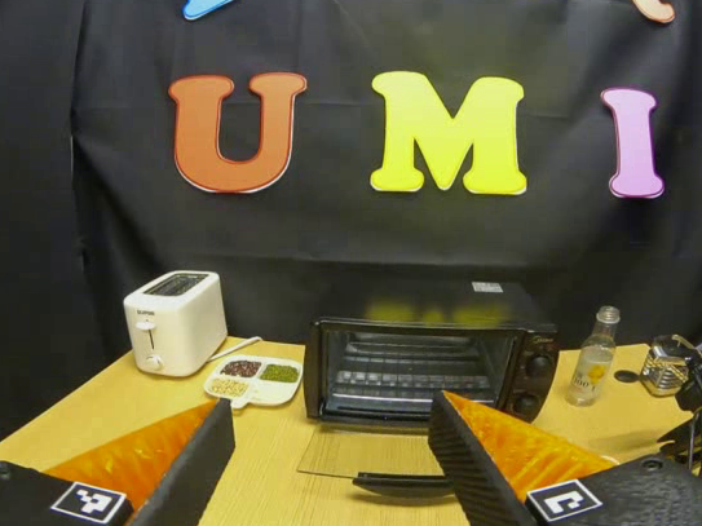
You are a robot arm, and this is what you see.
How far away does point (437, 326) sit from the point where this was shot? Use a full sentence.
From the lens, point (437, 326) is about 18.7 inches away.
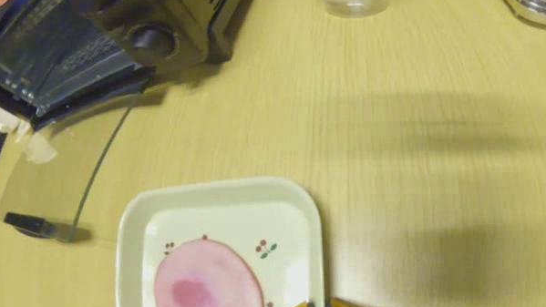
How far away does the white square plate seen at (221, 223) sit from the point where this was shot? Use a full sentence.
From the lens, the white square plate seen at (221, 223) is about 7.0 inches away.
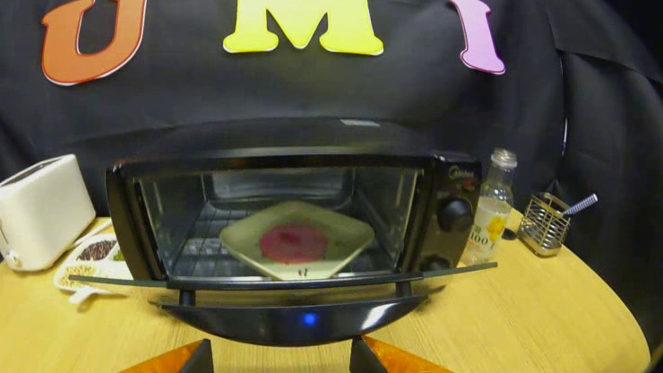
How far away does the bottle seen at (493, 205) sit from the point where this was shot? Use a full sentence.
From the lens, the bottle seen at (493, 205) is about 12.8 inches away.
